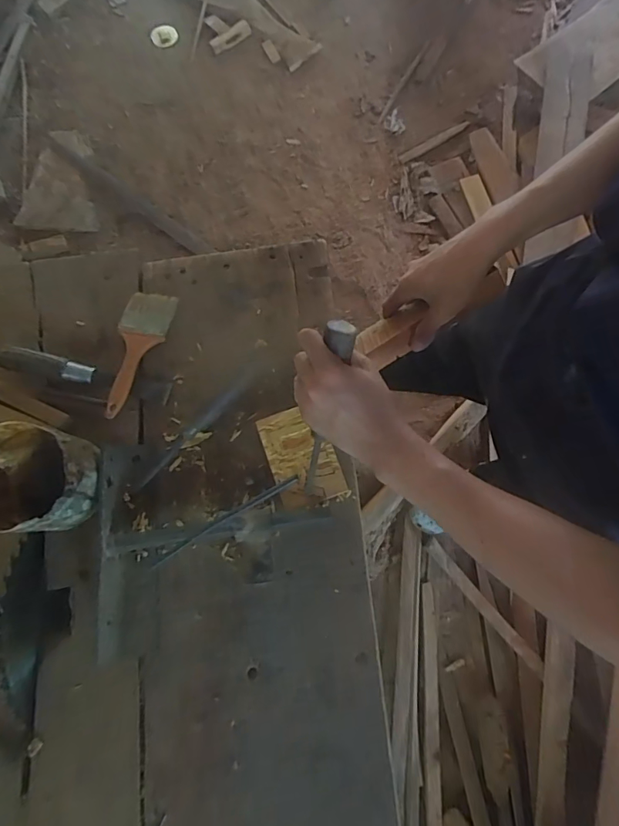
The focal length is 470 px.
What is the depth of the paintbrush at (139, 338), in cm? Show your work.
Edges: (158, 294), (107, 419)
Actual span parallel to the image plane ≈ 18.9 cm
Span in pixels = √((158 − 107)² + (419 − 294)²) = 135 px
Depth = focal length × actual span / span in pixels = 470 × 18.9 / 135 = 65.8 cm
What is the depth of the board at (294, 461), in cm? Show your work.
Edges: (290, 408), (323, 502)
Actual span parallel to the image plane ≈ 13.0 cm
Span in pixels = √((323 − 290)² + (502 − 408)²) = 100 px
Depth = focal length × actual span / span in pixels = 470 × 13.0 / 100 = 61.1 cm
